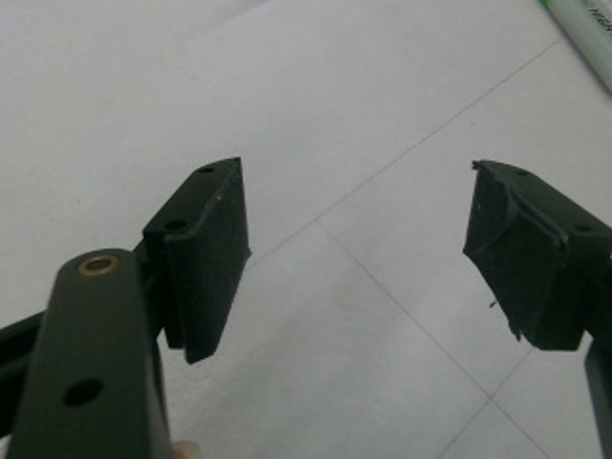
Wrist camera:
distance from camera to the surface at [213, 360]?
147 millimeters
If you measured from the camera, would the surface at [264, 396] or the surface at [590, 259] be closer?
The surface at [590, 259]
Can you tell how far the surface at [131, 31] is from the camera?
231 millimeters
